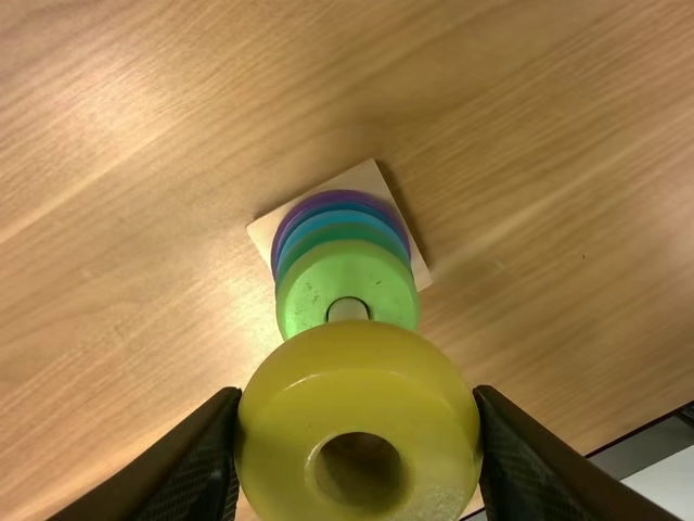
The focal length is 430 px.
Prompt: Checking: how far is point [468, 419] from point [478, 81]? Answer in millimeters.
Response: 227 mm

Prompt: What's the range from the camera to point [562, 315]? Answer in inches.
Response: 11.3 in

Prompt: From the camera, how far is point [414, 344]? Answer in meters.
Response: 0.079 m

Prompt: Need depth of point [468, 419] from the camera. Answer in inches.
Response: 2.9 in

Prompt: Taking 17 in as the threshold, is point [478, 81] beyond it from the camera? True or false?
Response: False

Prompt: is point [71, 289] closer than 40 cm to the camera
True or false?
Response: True

